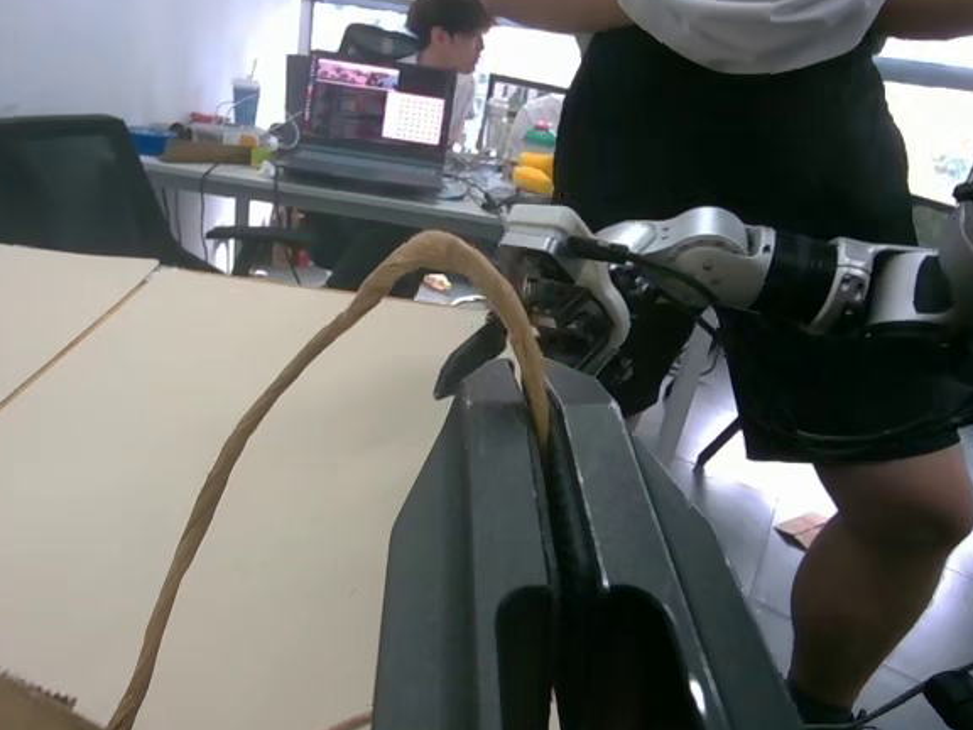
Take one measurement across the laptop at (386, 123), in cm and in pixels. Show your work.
Real span ≈ 27.3 cm
Edge pixels: (303, 113), (447, 131)
Apparent span = √((447 − 303)² + (131 − 113)²) = 145 px
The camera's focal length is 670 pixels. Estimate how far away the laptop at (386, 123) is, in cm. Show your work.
Distance from the camera = focal length × real span ÷ apparent span = 670 × 27.3 ÷ 145 = 126.1 cm
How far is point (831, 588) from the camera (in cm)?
82.2
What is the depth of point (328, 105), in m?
1.24
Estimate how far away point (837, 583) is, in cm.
81.7
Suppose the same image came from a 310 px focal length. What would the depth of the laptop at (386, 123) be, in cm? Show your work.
Distance from the camera = focal length × real span ÷ apparent span = 310 × 27.3 ÷ 145 = 58.4 cm
